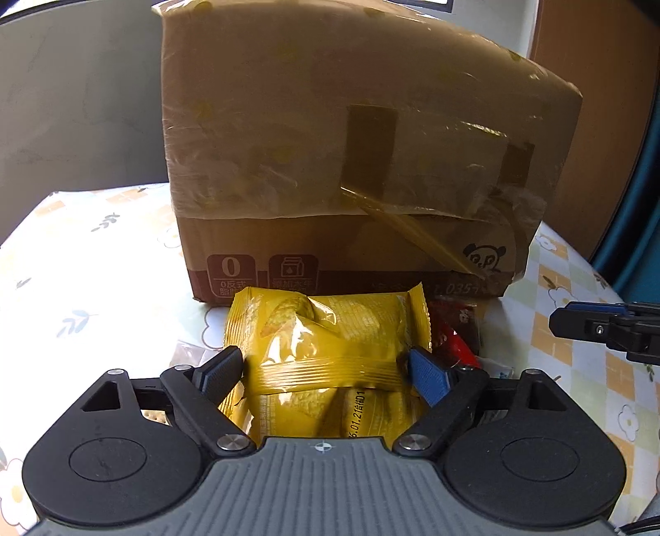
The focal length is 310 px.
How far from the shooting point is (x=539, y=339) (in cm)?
24.5

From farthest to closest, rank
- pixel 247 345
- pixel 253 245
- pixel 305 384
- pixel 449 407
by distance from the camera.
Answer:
1. pixel 253 245
2. pixel 247 345
3. pixel 305 384
4. pixel 449 407

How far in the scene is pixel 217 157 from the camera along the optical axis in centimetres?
16.0

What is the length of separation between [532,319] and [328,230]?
0.758 feet

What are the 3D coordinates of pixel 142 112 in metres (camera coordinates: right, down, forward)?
(-0.708, -0.626, 0.906)

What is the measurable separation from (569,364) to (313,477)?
0.296 m

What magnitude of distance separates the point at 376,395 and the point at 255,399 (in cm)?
5.1

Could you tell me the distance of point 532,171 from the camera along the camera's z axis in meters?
0.185

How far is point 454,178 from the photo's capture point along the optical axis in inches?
7.21

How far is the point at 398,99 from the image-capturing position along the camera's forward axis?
148 millimetres

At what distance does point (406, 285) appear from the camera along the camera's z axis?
0.247 m

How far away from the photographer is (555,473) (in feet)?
0.130

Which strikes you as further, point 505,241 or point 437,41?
point 505,241

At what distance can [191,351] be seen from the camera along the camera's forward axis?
0.206 metres

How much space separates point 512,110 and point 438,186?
0.251 ft

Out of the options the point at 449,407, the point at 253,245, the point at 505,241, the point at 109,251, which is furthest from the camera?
the point at 109,251

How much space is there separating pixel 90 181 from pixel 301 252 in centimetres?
109.1

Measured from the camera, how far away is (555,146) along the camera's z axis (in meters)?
0.172

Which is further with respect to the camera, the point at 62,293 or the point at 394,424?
the point at 62,293

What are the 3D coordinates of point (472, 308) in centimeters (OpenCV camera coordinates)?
(13.1, 3.0, 25.8)

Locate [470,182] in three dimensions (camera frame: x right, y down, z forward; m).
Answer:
(0.096, -0.063, 0.186)

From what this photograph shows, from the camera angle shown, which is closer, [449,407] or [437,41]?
[449,407]

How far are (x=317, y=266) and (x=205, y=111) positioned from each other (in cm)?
13.1
